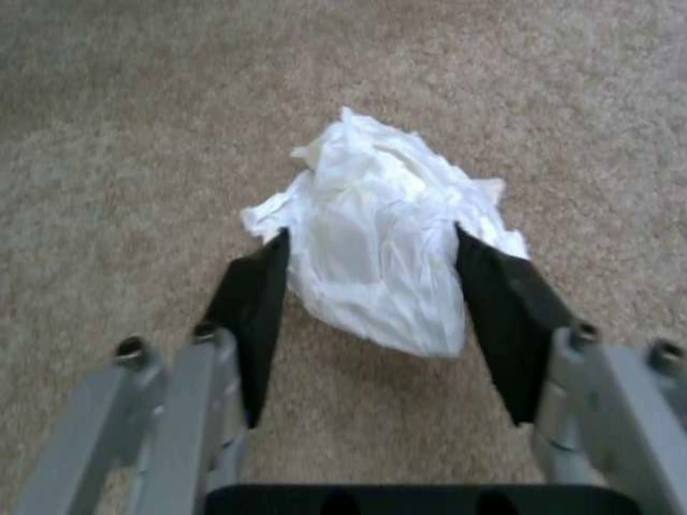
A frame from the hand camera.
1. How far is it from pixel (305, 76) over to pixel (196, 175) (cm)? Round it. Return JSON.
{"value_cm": 8}
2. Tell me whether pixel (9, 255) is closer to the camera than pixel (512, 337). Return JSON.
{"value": false}
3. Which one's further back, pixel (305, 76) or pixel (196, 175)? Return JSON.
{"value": "pixel (305, 76)"}
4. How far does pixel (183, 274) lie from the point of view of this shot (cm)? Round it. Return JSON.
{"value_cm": 16}
